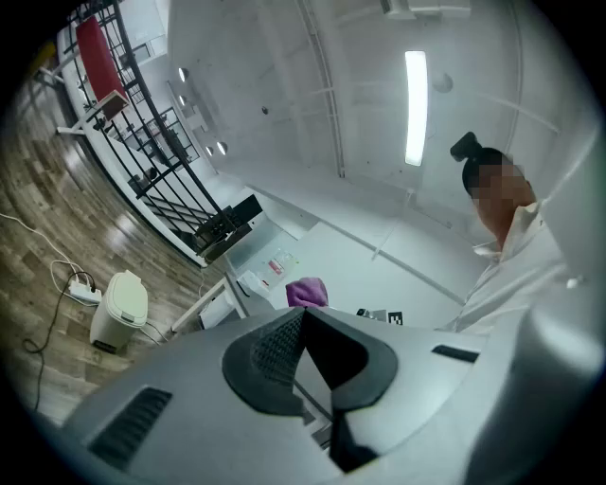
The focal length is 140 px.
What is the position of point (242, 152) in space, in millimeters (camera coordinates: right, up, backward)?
(-2367, 3306, -4889)

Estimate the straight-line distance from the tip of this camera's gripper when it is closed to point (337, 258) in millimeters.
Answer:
1775

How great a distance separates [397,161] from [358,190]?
0.886 metres

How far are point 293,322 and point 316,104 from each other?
3.500 metres

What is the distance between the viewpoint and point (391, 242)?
1725 millimetres

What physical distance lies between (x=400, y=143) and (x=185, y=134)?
25.315ft

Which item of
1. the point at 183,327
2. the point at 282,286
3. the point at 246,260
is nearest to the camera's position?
the point at 183,327

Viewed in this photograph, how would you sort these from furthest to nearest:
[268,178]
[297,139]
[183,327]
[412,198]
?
[268,178] → [297,139] → [412,198] → [183,327]

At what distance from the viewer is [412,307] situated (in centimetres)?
119.4

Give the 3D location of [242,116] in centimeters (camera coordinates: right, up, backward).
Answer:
(-192.2, 382.6, -354.9)

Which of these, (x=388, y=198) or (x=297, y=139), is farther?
(x=297, y=139)

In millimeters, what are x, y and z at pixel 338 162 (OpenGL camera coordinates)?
(731, 1577, -2766)

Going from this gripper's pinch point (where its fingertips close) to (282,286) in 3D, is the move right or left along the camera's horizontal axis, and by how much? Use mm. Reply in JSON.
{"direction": "left", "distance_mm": 257}

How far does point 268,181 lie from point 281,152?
122.0 centimetres

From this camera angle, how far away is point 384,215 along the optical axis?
6.783 ft

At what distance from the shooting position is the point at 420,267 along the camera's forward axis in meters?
1.400

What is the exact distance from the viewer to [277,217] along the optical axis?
5594 mm

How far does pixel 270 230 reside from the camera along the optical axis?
5.505 metres

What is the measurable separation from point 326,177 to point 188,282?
3.337 meters

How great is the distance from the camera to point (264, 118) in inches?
130.24

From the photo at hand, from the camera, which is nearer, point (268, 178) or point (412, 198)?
point (412, 198)

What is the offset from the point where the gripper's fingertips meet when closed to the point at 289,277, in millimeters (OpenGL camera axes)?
(-181, -424, -1581)

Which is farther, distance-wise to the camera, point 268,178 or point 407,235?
point 268,178

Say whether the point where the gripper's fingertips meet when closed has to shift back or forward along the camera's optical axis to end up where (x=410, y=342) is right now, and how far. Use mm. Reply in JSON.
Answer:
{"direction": "back", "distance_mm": 61}

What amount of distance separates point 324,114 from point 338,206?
6.411 feet

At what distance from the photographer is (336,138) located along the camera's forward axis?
2.362 meters

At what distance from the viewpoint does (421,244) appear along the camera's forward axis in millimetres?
1578
